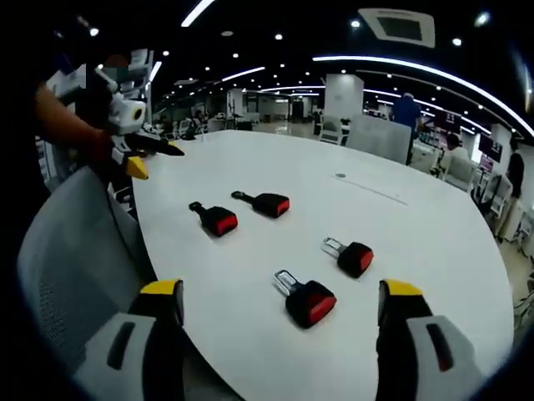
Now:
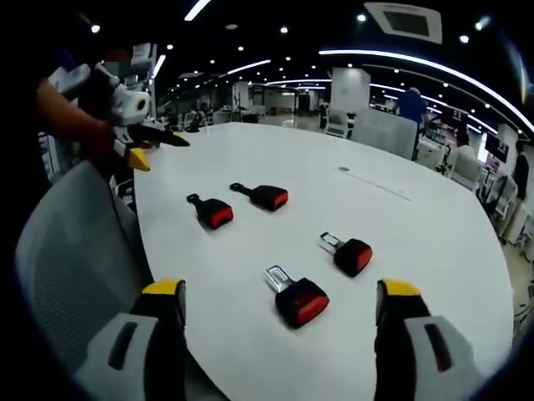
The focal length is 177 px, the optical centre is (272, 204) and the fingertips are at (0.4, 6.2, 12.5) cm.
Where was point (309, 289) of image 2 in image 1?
[317, 290]
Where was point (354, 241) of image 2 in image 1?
[355, 244]
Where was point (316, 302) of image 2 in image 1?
[325, 302]
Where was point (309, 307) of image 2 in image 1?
[319, 307]
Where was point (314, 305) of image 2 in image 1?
[324, 305]
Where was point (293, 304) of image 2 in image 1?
[304, 305]
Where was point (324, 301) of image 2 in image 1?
[332, 301]
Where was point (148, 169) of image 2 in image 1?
[147, 177]
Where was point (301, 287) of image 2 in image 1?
[309, 289]
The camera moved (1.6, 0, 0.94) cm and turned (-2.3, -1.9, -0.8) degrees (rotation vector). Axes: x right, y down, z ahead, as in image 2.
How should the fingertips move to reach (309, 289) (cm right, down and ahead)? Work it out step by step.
Match in image 1: (317, 290)
Lens distortion: too large to triangulate
Estimated depth ≈ 17.8 cm
Right of the camera ≈ 4.1 cm
Down from the camera ≈ 9.4 cm
From the fingertips = (right, down, depth) - fingertips = (4.1, 9.4, 17.8) - (0.4, 6.2, 12.5) = (3.7, 3.2, 5.3) cm
Between the fingers? no
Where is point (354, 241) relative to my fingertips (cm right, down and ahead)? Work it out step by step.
Match in image 1: (355, 244)
Lens distortion: small
Corrected for the turn = (355, 244) rotated by (2.3, 1.9, 0.8) degrees = (361, 238)
Disparity in x = 361 - 354 = 7 px, too small to triangulate
Estimated depth ≈ 24.4 cm
Right of the camera ≈ 12.3 cm
Down from the camera ≈ 5.5 cm
From the fingertips = (right, down, depth) - fingertips = (12.3, 5.5, 24.4) - (0.4, 6.2, 12.5) = (11.9, -0.7, 11.9) cm
Between the fingers? no
